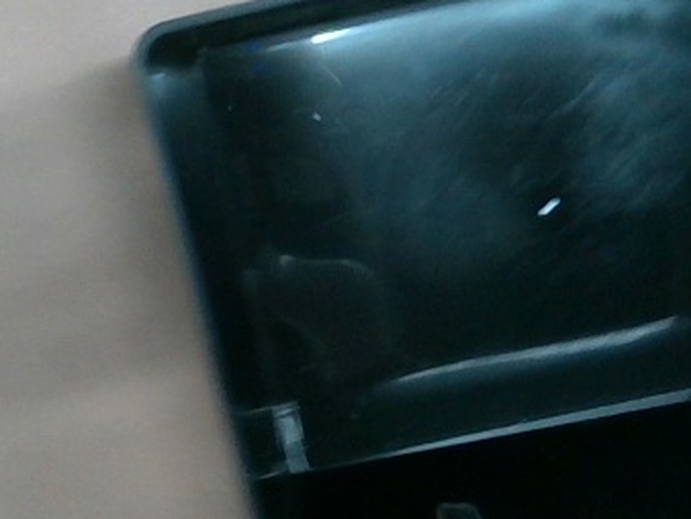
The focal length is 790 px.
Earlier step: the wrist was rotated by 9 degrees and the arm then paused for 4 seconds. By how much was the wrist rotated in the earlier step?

The wrist was rotated by 9 degrees.

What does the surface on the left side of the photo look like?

A plain, blurry beige surface

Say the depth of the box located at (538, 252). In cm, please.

39.4 cm

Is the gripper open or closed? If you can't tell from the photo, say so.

Can't tell from this view

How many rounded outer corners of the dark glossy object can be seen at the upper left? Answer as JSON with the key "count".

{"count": 1}

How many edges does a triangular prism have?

A triangular prism has nine edges.

